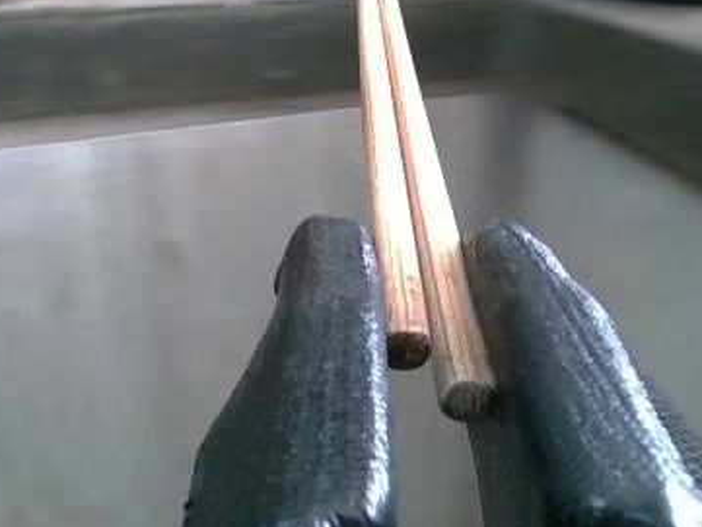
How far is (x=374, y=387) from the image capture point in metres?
0.068

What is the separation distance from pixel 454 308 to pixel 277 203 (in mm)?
524

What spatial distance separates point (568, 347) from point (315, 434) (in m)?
0.025

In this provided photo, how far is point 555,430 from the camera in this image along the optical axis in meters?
0.066

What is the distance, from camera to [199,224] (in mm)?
597

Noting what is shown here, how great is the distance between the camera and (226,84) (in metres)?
0.550

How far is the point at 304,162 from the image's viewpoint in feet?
1.963

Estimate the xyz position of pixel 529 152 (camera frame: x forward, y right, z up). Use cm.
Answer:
(64.4, 14.6, 9.1)

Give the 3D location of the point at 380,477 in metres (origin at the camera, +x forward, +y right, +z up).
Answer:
(0.061, 0.002, -0.016)

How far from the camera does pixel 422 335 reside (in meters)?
0.090

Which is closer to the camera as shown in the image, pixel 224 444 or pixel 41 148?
pixel 224 444

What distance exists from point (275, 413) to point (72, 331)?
584 mm

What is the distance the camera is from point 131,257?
59.4cm

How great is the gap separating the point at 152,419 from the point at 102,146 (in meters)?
0.246

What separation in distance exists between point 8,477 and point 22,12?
379mm

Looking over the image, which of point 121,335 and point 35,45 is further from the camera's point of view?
point 121,335

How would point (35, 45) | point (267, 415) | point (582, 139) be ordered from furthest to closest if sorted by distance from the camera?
point (582, 139) > point (35, 45) > point (267, 415)

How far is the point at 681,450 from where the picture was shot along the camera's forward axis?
0.211 ft

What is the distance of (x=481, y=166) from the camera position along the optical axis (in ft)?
2.134

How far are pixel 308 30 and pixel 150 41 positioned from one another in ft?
0.361

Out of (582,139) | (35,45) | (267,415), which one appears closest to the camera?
(267,415)

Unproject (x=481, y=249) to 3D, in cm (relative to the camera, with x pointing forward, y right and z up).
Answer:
(9.4, 1.5, 0.2)

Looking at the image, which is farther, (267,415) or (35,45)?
(35,45)
